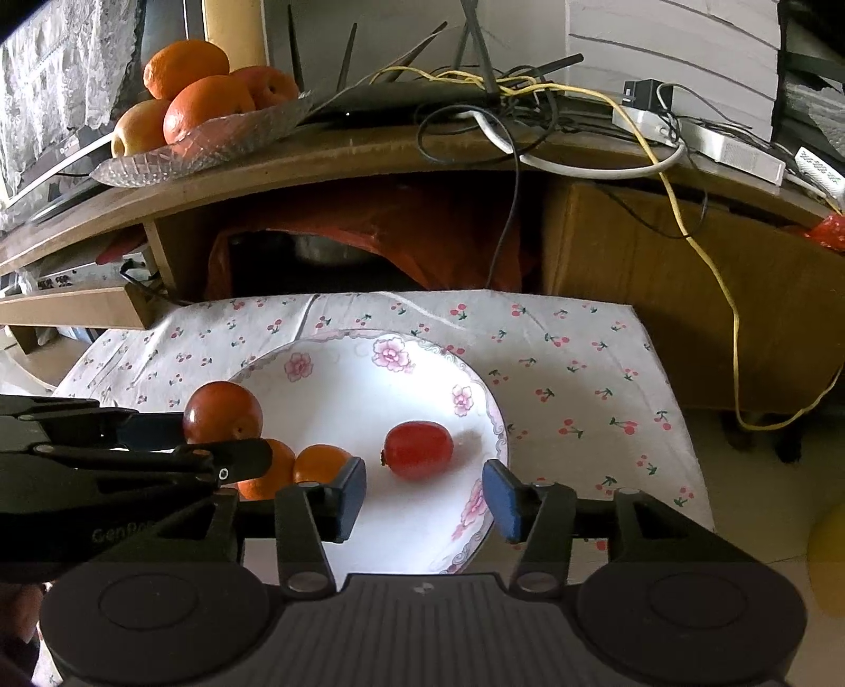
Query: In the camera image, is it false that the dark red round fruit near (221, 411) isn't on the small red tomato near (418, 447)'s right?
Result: no
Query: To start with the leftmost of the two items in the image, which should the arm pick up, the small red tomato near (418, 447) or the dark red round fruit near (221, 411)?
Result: the dark red round fruit
